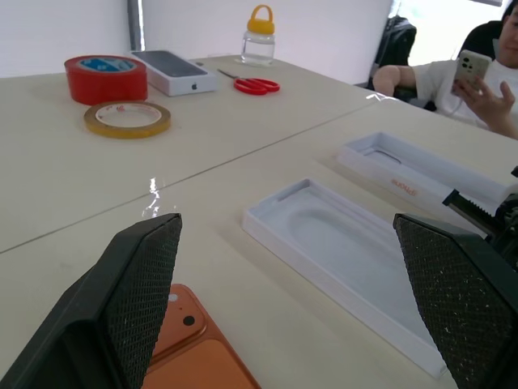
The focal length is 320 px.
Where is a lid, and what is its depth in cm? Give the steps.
Location: (260, 26)
Edge pixels: (250, 19), (272, 19)
Size in pixels = 272 − 250 = 22 px
Physical size ≈ 5.2 cm
Distance from the camera = focal length × physical size ÷ size in pixels = 320 × 5.2 ÷ 22 = 75.6 cm
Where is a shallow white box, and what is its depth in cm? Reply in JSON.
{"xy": [344, 249], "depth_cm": 27.2}
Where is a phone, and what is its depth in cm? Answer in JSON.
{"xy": [193, 356], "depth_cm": 17.2}
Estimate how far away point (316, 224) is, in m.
0.29
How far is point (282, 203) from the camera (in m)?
0.31
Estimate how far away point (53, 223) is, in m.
0.25
